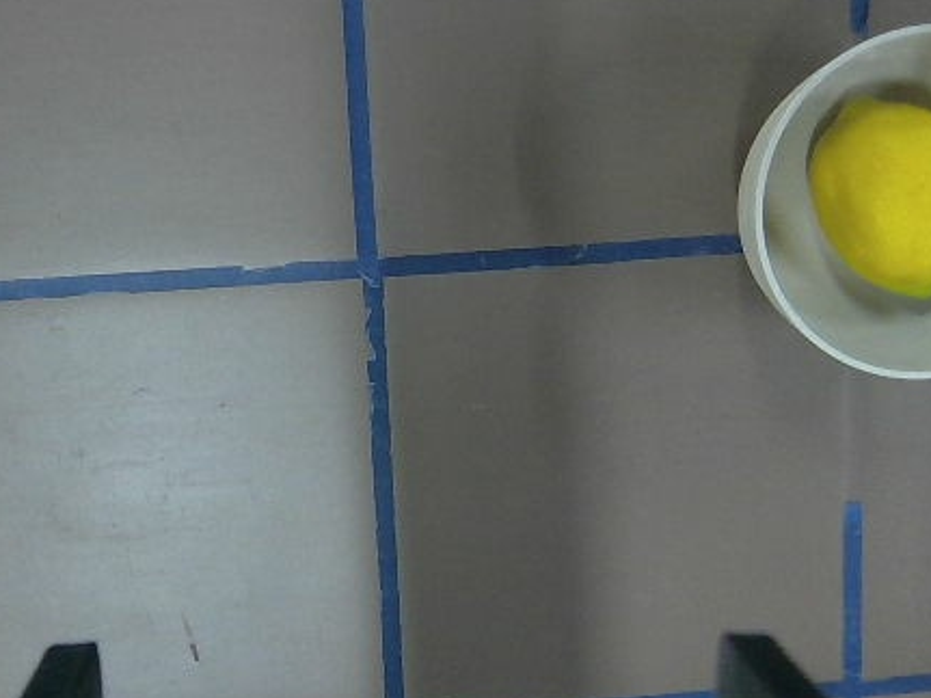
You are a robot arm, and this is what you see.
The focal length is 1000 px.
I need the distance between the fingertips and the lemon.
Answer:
384 mm.
